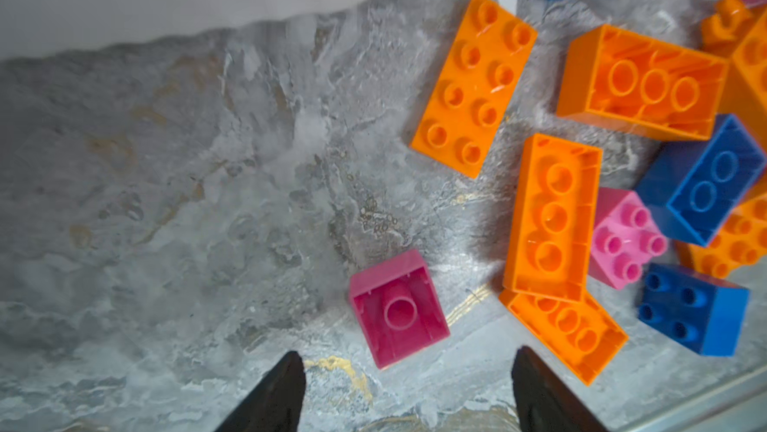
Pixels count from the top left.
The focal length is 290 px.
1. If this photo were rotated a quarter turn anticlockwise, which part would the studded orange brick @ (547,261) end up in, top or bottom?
top
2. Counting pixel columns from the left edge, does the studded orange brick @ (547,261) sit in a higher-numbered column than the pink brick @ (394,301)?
yes
